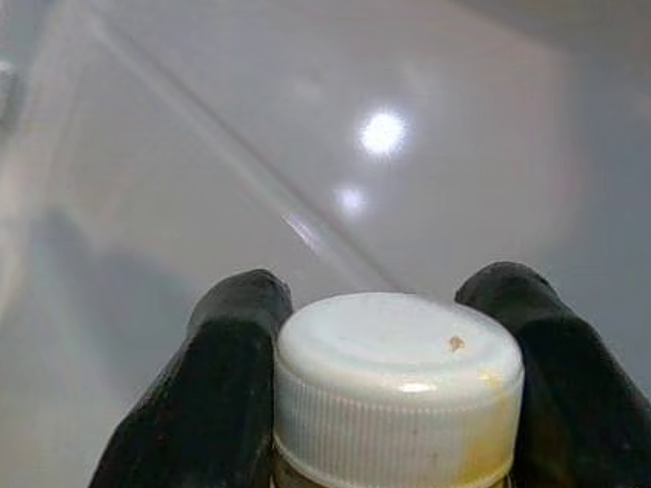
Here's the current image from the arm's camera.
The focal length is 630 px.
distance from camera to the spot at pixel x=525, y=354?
roughly 2.7 inches

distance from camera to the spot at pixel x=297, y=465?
roughly 2.5 inches

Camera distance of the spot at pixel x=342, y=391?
roughly 2.4 inches

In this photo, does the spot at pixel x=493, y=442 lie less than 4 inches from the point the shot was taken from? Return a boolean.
true

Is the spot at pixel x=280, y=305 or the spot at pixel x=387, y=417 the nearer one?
the spot at pixel x=387, y=417

